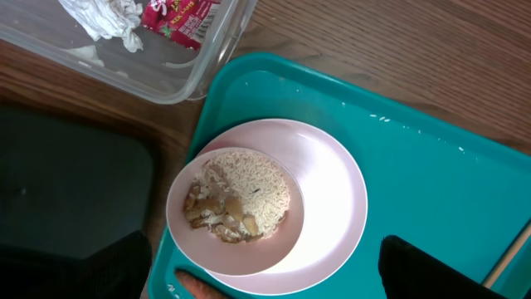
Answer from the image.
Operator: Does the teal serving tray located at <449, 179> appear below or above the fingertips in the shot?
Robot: In the shot, the teal serving tray located at <449, 179> is above the fingertips.
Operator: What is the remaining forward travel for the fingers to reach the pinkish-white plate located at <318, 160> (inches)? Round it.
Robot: Roughly 7in ahead of the tips.
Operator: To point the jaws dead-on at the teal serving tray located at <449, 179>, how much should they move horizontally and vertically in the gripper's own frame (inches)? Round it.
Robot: Go 8in right and 3in down.
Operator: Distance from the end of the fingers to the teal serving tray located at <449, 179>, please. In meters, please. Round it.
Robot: 0.28m.
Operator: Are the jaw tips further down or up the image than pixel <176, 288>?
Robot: The jaw tips are further up in the image.
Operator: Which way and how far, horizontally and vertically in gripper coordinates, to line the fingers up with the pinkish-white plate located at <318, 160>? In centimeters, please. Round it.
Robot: Move the gripper 5cm right and 6cm down.
